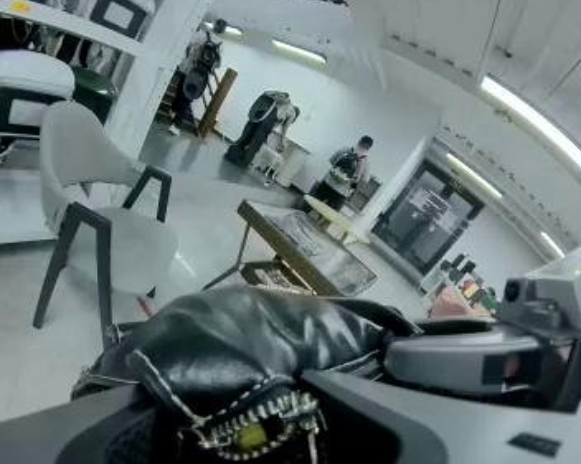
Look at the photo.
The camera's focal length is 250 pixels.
depth from camera for the surface at [63, 94]
(in m) Tell me briefly.
Answer: 0.54 m, roughly.
Under 2 m from the camera, the surface at [299, 243]?
Answer: yes
Estimate the distance from the camera to the surface at [10, 321]. (in m) Tell me briefly.
Answer: It's roughly 0.53 m from the lens.
what is distance of the surface at [268, 144] to the camera
(in m) Tell me briefly.
Answer: Estimated at 4.22 m.
Are the camera and the surface at [179, 182] separated by more than 3 m?
Answer: no
Kindly provide the distance between the surface at [312, 37] and the surface at [10, 321]. (in m) Tell me briefly.
Answer: That's roughly 5.38 m.
Please tell me the depth of the surface at [312, 37] as seen from the camera. (in m) Tell me briefly.
Answer: The surface at [312, 37] sits about 3.99 m away.
